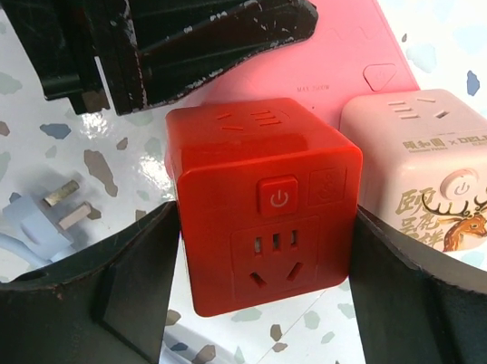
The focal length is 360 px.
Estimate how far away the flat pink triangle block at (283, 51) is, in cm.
16.1
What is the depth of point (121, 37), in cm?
9.2
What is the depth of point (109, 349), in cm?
8.1
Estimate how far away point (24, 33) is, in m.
0.086
